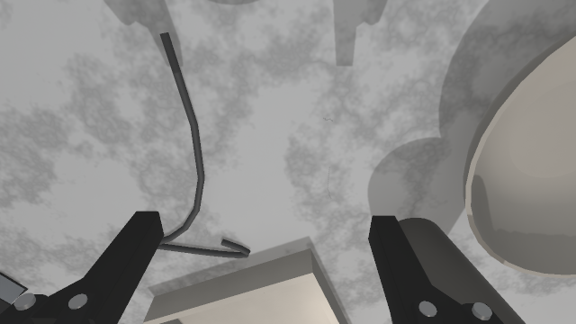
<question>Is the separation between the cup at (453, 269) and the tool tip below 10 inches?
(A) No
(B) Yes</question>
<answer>B</answer>
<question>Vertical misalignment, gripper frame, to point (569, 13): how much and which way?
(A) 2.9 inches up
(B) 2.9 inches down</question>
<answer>A</answer>
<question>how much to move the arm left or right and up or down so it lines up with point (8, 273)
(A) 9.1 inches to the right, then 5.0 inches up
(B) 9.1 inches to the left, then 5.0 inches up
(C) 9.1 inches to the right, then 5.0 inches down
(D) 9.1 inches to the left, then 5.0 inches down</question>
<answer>D</answer>
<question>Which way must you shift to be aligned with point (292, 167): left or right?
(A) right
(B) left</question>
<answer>A</answer>
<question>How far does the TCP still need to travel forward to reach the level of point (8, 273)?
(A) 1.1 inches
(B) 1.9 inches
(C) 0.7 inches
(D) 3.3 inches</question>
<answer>D</answer>
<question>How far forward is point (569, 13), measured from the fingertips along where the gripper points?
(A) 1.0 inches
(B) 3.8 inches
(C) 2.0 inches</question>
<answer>B</answer>
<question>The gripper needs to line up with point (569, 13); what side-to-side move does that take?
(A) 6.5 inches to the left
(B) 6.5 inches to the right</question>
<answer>B</answer>
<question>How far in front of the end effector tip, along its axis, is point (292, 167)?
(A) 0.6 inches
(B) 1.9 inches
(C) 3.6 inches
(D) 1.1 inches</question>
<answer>C</answer>
